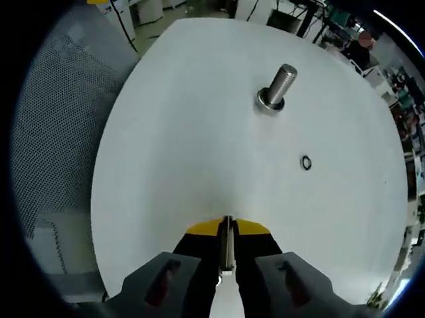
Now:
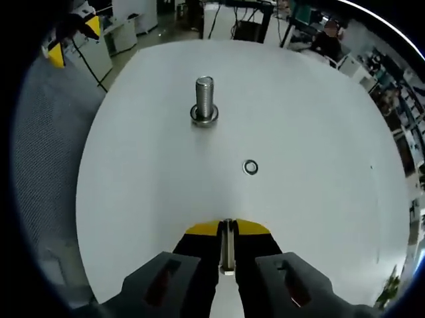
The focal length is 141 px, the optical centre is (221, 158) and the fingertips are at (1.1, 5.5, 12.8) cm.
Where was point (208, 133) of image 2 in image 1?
[270, 120]
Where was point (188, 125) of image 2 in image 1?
[249, 108]
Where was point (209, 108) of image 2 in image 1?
[280, 95]
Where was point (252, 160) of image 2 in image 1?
[306, 156]
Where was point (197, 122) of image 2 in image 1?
[263, 107]
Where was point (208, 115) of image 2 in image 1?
[277, 102]
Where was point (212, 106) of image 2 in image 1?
[280, 95]
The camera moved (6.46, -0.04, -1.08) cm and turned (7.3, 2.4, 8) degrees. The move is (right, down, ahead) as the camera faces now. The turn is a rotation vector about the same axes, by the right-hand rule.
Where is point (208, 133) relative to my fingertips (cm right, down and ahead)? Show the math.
Same point in image 1: (270, 120)
Lens distortion: small
With the camera's turn undone = (270, 120) rotated by (-7.3, -2.4, -8) degrees = (258, 133)
Disparity in x = 258 - 208 = 50 px
Pixels from centre = 258 - 221 = 37 px
Depth = (focal length * move right - pixels from centre * move ahead) / disparity = (141 * 6.46 - 37 * (-1.08)) / 50 = (910.86 - (-39.96)) / 50 = 950.82 / 50 = 19.0 cm
Right of the camera = (x - centre x) * depth / focal length = (208 - 221) * 19.0 / 141 = -1.8 cm
Down from the camera = (y - centre y) * depth / focal length = (133 - 158) * 19.0 / 141 = -3.4 cm
From the fingertips = (right, down, depth) - fingertips = (-1.8, -3.4, 19.0) - (1.1, 5.5, 12.8) = (-2.9, -8.9, 6.2) cm
Between the fingers? no
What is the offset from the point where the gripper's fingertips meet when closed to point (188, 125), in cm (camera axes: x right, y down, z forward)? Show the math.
Same point in image 1: (249, 108)
Lens distortion: small
With the camera's turn undone = (249, 108) rotated by (-7.3, -2.4, -8) degrees = (236, 125)
Disparity in x = 236 - 188 = 48 px
Pixels from centre = 236 - 221 = 15 px
Depth = (focal length * move right - pixels from centre * move ahead) / disparity = (141 * 6.46 - 15 * (-1.08)) / 48 = (910.86 - (-16.2)) / 48 = 927.06 / 48 = 19.3 cm
Right of the camera: about -4.7 cm
Down from the camera: about -4.7 cm
From the fingertips = (right, down, depth) - fingertips = (-4.7, -4.7, 19.3) - (1.1, 5.5, 12.8) = (-5.8, -10.2, 6.5) cm
Between the fingers? no
